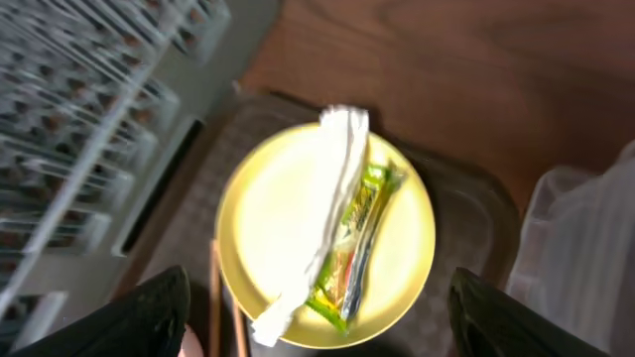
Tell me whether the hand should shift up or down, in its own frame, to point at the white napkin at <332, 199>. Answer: For pointing at the white napkin at <332, 199>, the required vertical shift in the gripper's own frame is down.
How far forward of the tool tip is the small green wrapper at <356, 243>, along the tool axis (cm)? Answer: Along the gripper's pointing direction, the small green wrapper at <356, 243> lies ahead of the fingertips by 14.9 cm.
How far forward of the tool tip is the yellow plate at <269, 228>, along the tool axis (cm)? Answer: Along the gripper's pointing direction, the yellow plate at <269, 228> lies ahead of the fingertips by 17.9 cm.
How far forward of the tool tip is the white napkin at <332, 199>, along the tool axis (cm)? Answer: Along the gripper's pointing direction, the white napkin at <332, 199> lies ahead of the fingertips by 15.6 cm.
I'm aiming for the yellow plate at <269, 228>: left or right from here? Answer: To reach the yellow plate at <269, 228>, the hand has to go left.
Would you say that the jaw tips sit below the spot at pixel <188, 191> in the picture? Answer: Yes.
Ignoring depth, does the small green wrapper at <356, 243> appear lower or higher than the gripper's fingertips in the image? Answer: The small green wrapper at <356, 243> is higher in the image.
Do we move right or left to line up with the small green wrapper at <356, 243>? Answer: To center on the small green wrapper at <356, 243>, the arm must translate right.
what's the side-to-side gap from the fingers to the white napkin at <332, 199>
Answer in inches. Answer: The left-right offset of the white napkin at <332, 199> with respect to the end effector is 0.5 in to the right.
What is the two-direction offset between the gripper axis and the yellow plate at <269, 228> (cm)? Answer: To line the gripper up with the yellow plate at <269, 228> in its own frame, it should move 4.3 cm to the left and 9.6 cm down.
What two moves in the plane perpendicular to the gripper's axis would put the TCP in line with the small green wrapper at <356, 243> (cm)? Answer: Aligning the claw with the small green wrapper at <356, 243> in the gripper's own frame takes 3.4 cm to the right and 9.0 cm down.
